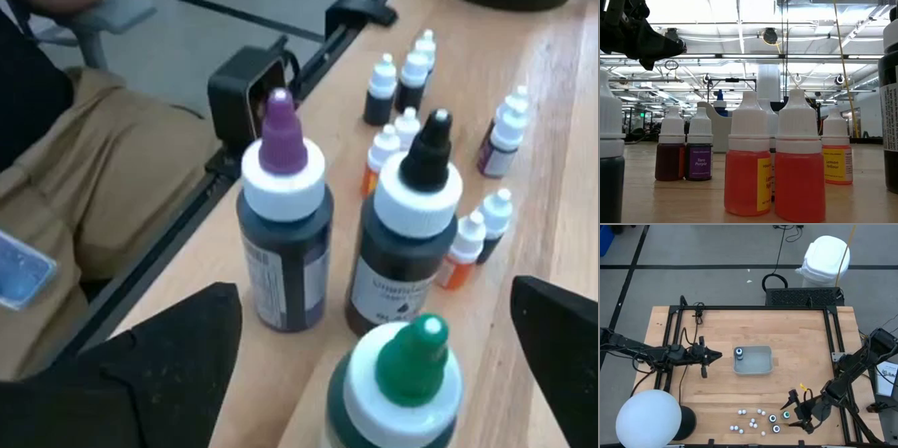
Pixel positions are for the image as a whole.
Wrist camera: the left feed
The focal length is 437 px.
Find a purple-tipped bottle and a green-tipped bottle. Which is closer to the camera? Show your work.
Purple-tipped bottle: pixel (283, 229), depth: about 14.8 cm
Green-tipped bottle: pixel (395, 378), depth: about 9.2 cm
Compare the depths: 9.2 < 14.8
Closer to the camera: green-tipped bottle
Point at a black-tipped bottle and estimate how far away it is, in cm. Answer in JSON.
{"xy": [409, 229], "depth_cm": 14.2}
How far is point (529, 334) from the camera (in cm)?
9.9
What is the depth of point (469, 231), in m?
0.198
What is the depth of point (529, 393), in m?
0.195
